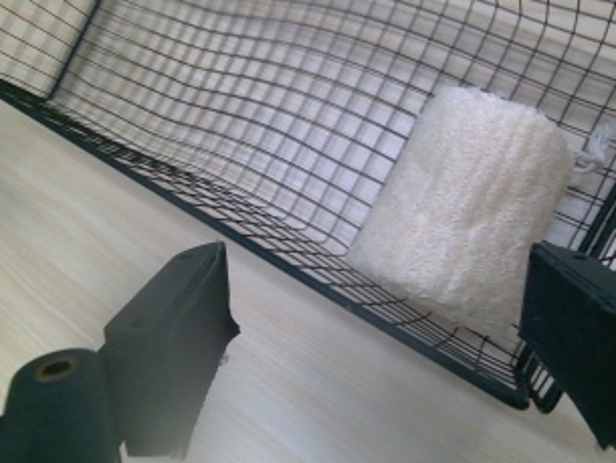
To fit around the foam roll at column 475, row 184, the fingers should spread 5.8 centimetres.
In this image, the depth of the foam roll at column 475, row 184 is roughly 14.8 centimetres.
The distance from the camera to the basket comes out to 26.4 centimetres.
